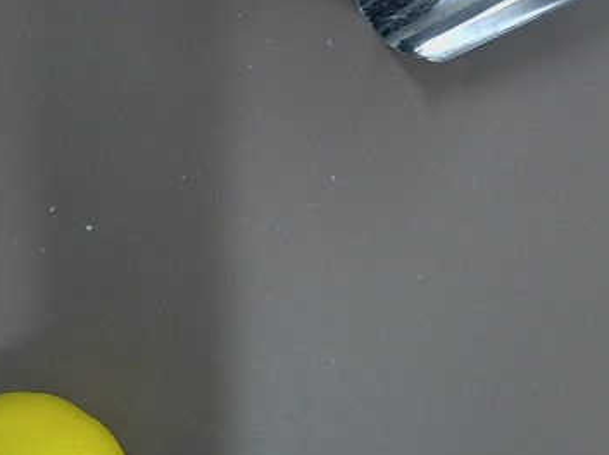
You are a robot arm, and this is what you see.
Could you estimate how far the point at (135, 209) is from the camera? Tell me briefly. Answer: Looks like 386 mm.
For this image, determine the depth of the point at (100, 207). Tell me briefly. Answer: That's 386 mm.
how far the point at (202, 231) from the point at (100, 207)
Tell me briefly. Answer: Looks like 51 mm.
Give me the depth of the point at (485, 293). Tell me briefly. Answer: It's roughly 390 mm from the lens.
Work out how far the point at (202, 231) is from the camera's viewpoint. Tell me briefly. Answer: It's about 387 mm away.
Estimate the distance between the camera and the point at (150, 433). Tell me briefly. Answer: Somewhere near 402 mm.
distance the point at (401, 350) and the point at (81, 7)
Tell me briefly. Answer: I'd say 226 mm.
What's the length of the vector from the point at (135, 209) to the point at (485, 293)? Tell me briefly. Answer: ~174 mm
